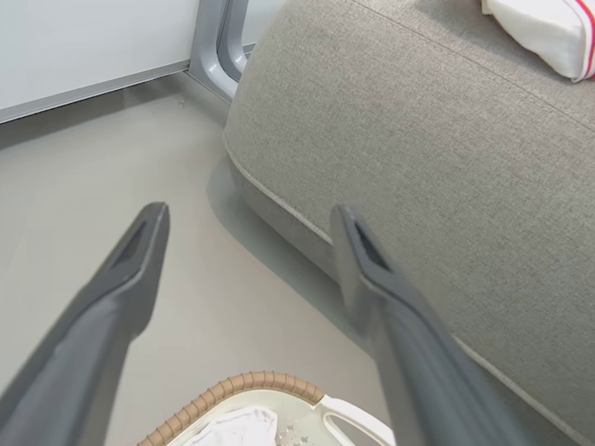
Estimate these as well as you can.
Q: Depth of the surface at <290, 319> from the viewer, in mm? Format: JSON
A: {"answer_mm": 498}
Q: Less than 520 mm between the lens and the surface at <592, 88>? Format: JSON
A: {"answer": true}
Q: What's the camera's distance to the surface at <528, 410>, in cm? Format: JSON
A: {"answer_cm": 41.1}
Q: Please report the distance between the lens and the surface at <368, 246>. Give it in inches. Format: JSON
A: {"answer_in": 3.8}
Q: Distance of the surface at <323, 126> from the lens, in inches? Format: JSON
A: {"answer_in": 14.9}
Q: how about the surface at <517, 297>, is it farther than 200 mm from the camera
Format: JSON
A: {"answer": true}
